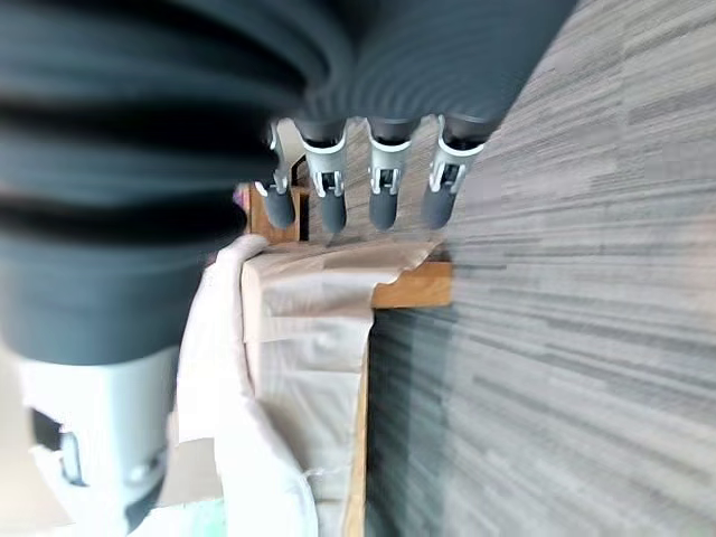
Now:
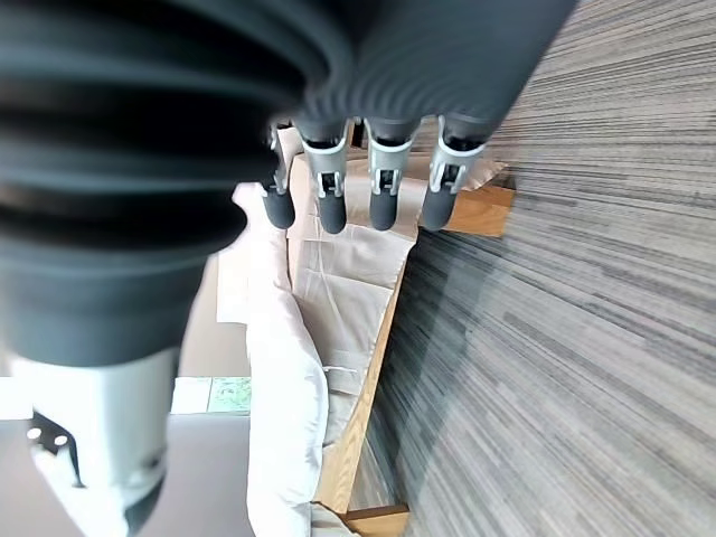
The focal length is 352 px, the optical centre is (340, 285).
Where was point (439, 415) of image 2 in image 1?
[437, 500]
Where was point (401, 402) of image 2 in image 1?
[395, 492]
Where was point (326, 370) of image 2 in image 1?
[306, 477]
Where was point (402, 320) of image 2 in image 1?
[378, 399]
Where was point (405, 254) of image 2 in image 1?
[365, 336]
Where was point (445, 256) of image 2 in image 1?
[406, 329]
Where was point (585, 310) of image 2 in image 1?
[542, 362]
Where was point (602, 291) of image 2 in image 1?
[552, 341]
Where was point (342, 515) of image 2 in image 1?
out of view
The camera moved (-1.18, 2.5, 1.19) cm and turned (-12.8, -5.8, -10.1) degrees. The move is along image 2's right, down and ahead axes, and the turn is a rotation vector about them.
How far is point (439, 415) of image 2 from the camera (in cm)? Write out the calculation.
Same point in image 1: (437, 500)
Lens distortion: small
Without the rotation = (437, 500) rotated by (12.8, 5.8, 10.1) degrees = (434, 423)
Shift in y = 423 - 415 = 8 px, too small to triangulate
Estimated depth ≈ 107.2 cm
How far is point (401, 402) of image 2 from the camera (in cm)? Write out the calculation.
Same point in image 1: (395, 492)
Lens distortion: small
Without the rotation = (395, 492) rotated by (12.8, 5.8, 10.1) degrees = (397, 408)
Shift in y = 408 - 402 = 6 px, too small to triangulate
Estimated depth ≈ 126.4 cm
